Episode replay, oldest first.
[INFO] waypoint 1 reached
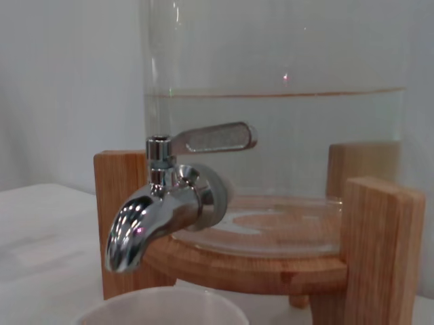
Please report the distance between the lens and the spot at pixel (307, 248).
approx. 19.8 cm
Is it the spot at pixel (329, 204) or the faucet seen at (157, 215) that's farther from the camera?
the spot at pixel (329, 204)
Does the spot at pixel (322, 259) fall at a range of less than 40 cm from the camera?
yes
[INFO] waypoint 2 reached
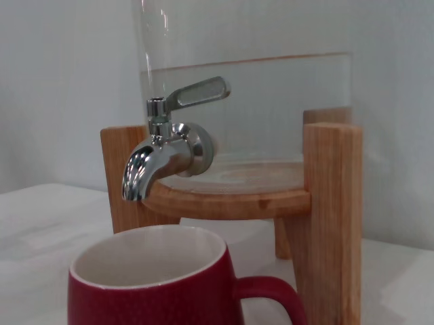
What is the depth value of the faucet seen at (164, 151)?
approx. 22.6 cm
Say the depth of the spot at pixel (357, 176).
approx. 22.1 cm
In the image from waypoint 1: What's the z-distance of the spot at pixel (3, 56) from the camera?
approx. 75.7 cm
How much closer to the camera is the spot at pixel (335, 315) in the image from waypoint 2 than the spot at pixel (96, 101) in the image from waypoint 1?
36.6 cm
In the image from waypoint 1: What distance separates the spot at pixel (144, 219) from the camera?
approx. 17.1 cm
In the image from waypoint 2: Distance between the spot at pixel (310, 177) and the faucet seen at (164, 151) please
approx. 8.5 cm
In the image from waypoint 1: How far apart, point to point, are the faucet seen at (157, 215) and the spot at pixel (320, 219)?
approx. 8.3 cm
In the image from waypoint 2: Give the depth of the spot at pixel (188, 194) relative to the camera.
approx. 25.3 cm
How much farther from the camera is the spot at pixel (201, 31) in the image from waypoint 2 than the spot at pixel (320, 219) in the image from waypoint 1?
3.7 cm
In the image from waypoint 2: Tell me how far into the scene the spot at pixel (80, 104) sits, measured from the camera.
approx. 67.0 cm
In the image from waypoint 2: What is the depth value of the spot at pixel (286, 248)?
approx. 38.4 cm
